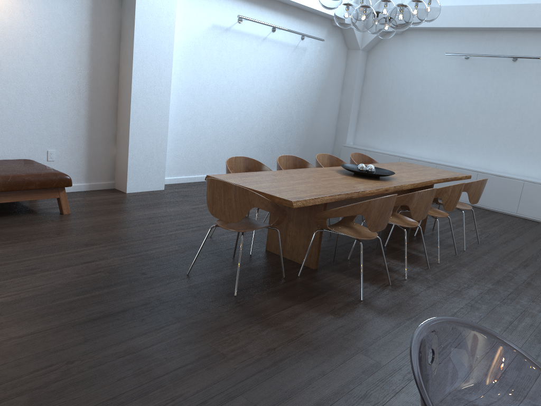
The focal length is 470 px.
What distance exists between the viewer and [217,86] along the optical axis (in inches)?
287

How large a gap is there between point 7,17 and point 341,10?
347 cm

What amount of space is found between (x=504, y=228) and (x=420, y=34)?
4200mm

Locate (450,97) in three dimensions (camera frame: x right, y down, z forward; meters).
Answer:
(3.34, -1.97, 8.69)

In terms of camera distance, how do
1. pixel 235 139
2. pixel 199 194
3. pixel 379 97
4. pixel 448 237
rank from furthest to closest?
pixel 379 97 → pixel 235 139 → pixel 199 194 → pixel 448 237

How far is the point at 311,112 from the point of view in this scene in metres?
9.25

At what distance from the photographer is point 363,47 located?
943 centimetres

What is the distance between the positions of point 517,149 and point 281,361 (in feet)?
22.9

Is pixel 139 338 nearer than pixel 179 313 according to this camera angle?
Yes

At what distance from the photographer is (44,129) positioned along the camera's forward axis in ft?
18.0

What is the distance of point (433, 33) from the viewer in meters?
8.78

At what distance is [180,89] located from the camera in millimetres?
6780

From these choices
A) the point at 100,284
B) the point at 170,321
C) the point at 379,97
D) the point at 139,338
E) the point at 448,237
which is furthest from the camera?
the point at 379,97

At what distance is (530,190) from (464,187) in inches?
117

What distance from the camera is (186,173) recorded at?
7.24 m

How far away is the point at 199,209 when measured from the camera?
5.82 m

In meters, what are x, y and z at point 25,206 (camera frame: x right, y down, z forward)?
(-2.65, 0.04, 5.08)

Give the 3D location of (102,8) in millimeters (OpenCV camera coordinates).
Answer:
(-2029, -2347, 5649)

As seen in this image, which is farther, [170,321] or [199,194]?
[199,194]

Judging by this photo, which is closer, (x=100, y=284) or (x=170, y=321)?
(x=170, y=321)

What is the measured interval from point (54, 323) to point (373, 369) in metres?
1.93

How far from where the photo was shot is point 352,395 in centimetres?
249

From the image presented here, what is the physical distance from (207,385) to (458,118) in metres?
7.69
